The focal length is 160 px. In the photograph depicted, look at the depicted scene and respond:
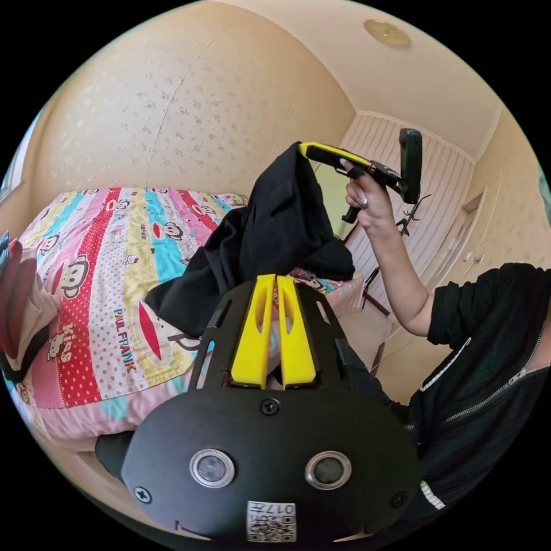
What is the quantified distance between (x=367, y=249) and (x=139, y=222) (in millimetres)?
3419

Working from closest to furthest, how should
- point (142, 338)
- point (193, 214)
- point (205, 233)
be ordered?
point (142, 338) → point (205, 233) → point (193, 214)

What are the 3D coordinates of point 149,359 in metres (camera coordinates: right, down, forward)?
(-0.314, 0.192, 0.300)

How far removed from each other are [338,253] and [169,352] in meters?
1.165

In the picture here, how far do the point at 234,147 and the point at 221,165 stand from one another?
288 mm

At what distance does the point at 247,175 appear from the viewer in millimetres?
1980

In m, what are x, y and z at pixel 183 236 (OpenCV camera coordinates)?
(-0.545, -0.264, 0.838)

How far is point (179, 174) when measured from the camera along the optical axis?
141.1 cm

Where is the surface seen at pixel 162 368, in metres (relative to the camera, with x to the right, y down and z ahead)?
(-0.280, 0.214, 0.303)

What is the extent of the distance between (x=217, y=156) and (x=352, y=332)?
2.969 metres

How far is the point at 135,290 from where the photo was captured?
0.422m

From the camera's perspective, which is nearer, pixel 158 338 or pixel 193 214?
pixel 158 338

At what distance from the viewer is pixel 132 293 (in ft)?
1.344

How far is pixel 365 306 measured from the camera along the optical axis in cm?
297.1

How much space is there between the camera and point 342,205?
243.3 centimetres

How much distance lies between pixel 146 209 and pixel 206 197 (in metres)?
0.895

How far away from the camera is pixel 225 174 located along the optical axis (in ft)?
5.824

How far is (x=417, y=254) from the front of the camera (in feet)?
7.373

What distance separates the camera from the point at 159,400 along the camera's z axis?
0.843 feet

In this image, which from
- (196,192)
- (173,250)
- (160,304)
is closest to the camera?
(160,304)

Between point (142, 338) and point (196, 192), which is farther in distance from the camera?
point (196, 192)

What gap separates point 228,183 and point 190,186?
51.0cm

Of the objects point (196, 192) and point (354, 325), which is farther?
point (354, 325)
